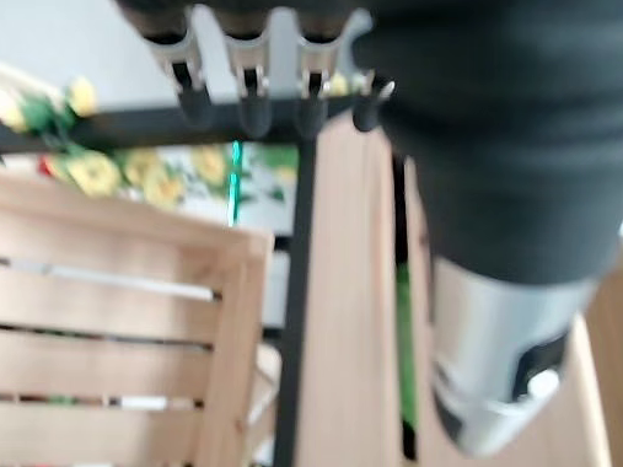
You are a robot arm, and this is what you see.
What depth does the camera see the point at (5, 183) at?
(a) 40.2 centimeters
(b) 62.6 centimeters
a
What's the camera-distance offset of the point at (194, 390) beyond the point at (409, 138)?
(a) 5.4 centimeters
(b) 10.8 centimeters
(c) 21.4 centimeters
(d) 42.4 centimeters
d
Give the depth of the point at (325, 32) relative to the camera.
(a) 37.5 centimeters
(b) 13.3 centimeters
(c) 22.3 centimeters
b
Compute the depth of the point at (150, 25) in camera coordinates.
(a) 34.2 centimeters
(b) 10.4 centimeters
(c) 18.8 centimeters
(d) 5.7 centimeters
b
